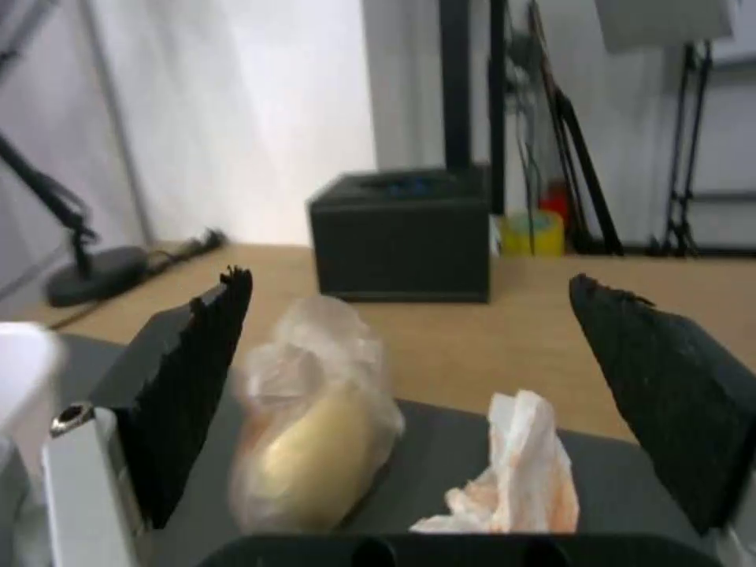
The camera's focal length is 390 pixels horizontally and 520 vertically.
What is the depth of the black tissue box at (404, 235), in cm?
41.7
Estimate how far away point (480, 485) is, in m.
0.206
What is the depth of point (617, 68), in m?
2.199
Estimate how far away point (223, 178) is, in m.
0.699
